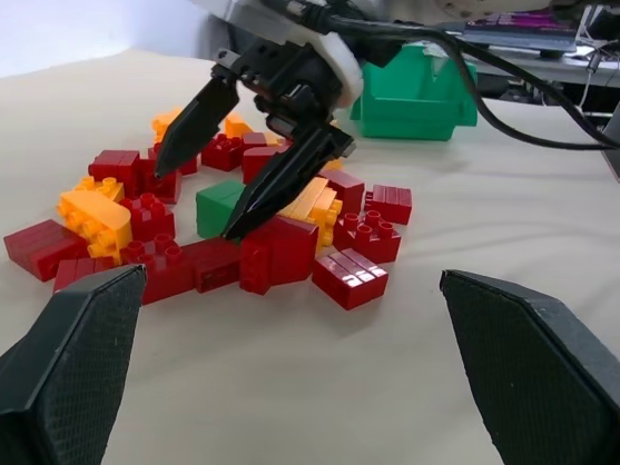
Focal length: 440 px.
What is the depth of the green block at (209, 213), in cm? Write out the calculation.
Real size ≈ 4.2 cm
Edge pixels: (199, 235), (225, 180)
Apparent size = √((225 − 199)² + (235 − 180)²) = 61 px
Distance from the camera = focal length × real size / apparent size = 440 × 4.2 / 61 = 30.3 cm
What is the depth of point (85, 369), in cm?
6.8
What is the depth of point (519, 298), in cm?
7.7
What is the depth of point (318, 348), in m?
0.22
